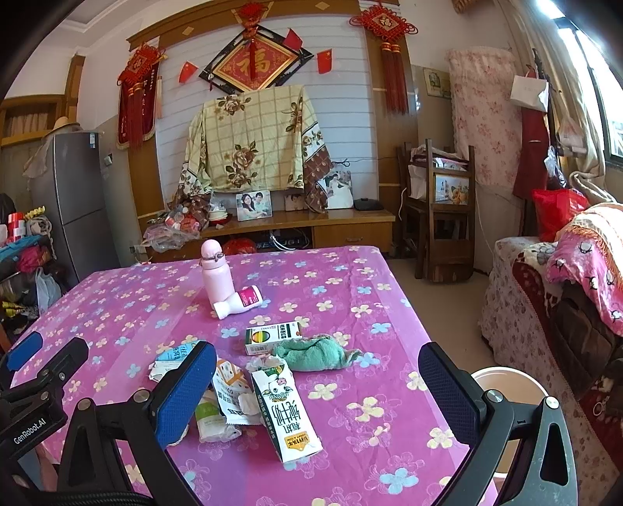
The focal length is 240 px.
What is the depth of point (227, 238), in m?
1.601
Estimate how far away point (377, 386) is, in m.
0.326
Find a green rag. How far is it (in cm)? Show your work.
Pixel: (315, 352)
Opposite edges: (313, 336), (317, 371)
Span in pixels = sqrt((317 - 313)**2 + (371 - 336)**2) = 35 px
True span ~ 5.5 cm
Distance from the camera = focal length * true span / span in pixels = 240 * 5.5 / 35 = 37.7 cm
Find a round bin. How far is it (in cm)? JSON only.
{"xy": [506, 385], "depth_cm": 36.9}
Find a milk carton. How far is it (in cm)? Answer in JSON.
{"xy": [286, 413], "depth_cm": 23.9}
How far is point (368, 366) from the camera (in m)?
0.365
